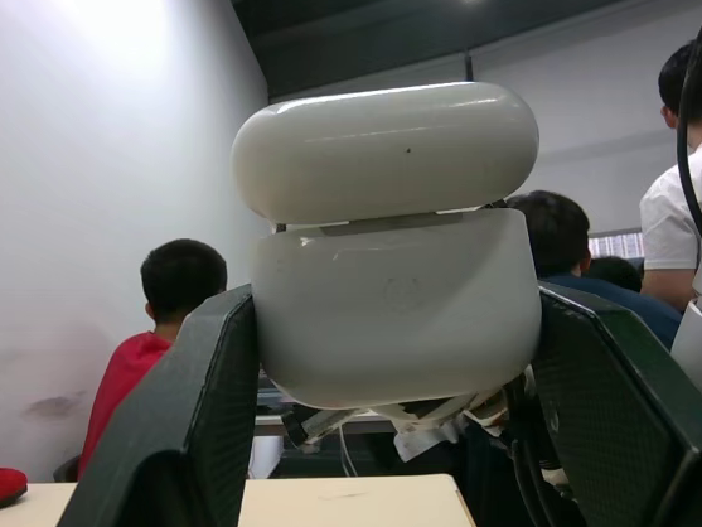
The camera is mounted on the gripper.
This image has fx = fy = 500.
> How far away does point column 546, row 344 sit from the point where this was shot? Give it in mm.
Maybe 92 millimeters.
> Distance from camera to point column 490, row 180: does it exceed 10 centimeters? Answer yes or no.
no
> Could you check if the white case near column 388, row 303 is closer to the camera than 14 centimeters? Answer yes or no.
yes
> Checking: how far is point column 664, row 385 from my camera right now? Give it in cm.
Its depth is about 6.3 centimeters.
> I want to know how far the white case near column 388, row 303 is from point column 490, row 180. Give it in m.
Roughly 0.027 meters in a straight line.
